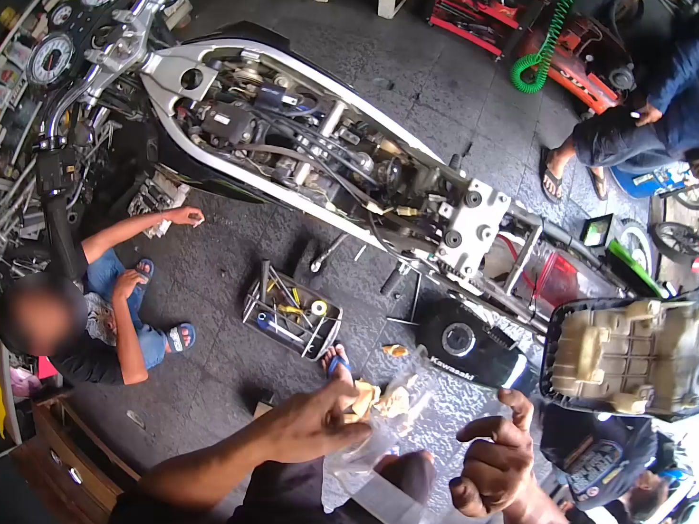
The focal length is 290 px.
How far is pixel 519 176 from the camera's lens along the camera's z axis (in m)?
1.100

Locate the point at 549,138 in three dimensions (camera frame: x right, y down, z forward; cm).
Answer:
(101.4, -63.6, 113.4)

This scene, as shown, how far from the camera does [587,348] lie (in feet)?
1.134

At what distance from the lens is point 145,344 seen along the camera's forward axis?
2.424 ft

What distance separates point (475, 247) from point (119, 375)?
99.7cm

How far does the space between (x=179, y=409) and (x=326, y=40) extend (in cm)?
191.8

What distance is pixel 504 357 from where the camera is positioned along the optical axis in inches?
35.99

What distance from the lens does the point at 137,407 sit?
107.6cm

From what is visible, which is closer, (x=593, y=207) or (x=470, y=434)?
(x=470, y=434)

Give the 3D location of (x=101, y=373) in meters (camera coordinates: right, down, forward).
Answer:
(-0.736, 0.326, 0.584)

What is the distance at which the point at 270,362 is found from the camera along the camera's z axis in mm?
1095

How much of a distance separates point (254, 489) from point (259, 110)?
0.728 metres

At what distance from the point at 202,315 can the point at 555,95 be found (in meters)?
2.150

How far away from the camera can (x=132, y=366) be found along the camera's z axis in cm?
64.7

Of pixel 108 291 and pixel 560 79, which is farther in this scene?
pixel 560 79

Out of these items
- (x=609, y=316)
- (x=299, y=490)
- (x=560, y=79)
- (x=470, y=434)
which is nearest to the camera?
(x=470, y=434)

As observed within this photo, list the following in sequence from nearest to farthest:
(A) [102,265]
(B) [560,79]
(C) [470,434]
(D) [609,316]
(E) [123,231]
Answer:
1. (C) [470,434]
2. (D) [609,316]
3. (A) [102,265]
4. (E) [123,231]
5. (B) [560,79]

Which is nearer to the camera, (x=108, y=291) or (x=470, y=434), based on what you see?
(x=470, y=434)

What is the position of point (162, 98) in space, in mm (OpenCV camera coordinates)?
(-302, -265, 346)

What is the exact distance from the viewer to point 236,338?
1102 millimetres

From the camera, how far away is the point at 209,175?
0.447m

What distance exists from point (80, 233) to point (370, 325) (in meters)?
1.565

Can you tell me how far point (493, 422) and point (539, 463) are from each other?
153.6cm
